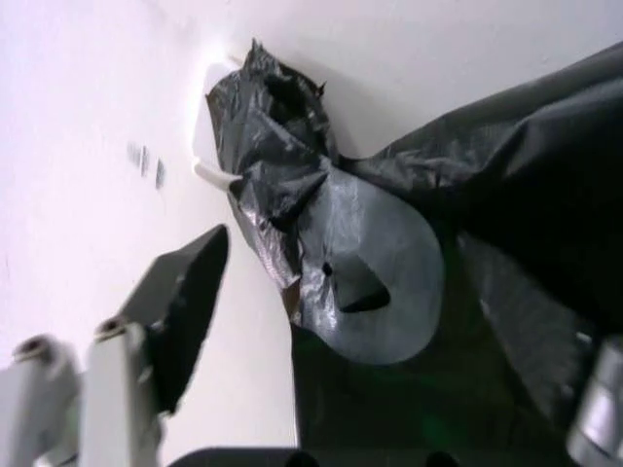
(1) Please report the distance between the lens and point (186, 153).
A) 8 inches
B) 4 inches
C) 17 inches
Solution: A
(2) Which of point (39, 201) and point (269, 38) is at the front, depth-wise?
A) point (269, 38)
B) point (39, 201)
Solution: A
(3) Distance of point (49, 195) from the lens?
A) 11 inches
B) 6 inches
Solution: A
